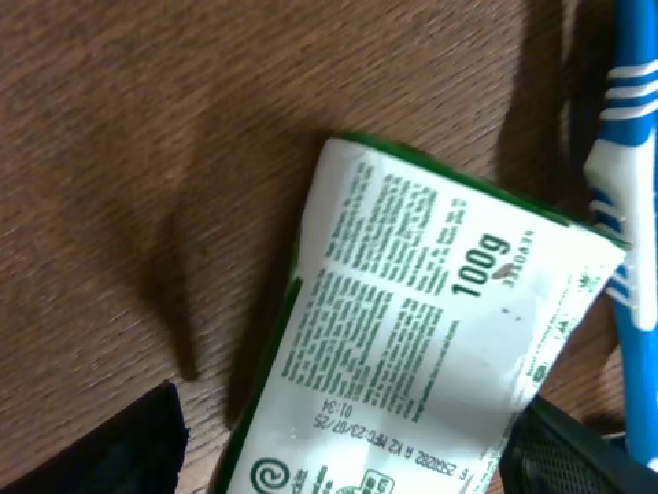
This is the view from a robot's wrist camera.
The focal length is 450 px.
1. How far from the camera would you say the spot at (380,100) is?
9.2 centimetres
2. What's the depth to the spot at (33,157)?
9.2 centimetres
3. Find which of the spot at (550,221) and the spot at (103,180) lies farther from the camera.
the spot at (103,180)
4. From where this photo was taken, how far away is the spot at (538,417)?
7.5 centimetres
